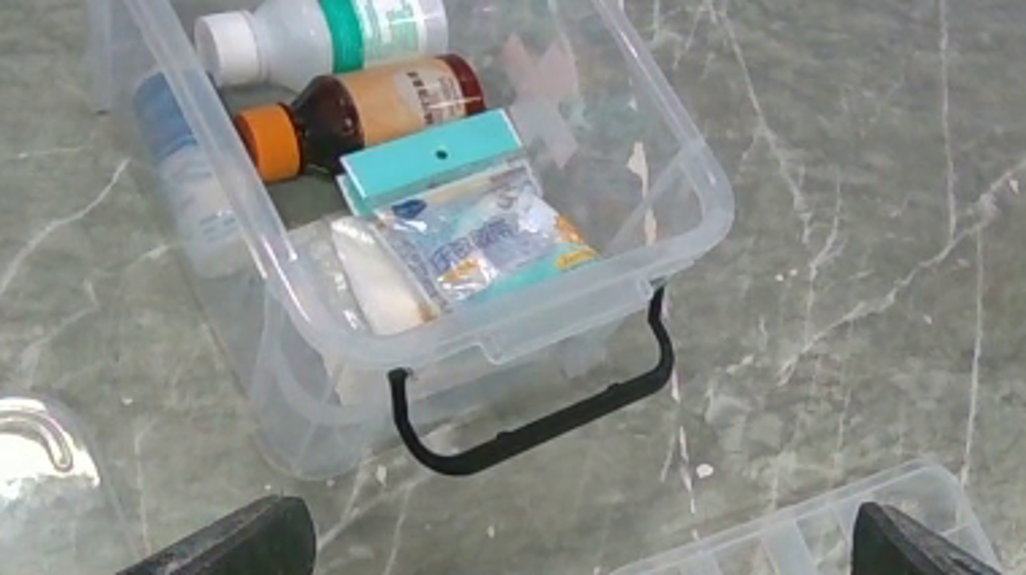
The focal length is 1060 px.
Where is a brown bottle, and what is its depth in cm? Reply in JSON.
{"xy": [387, 103], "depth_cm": 42.8}
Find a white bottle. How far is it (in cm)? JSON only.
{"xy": [338, 25], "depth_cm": 43.6}
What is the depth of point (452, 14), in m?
0.464
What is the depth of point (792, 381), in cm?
51.6
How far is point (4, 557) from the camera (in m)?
0.349
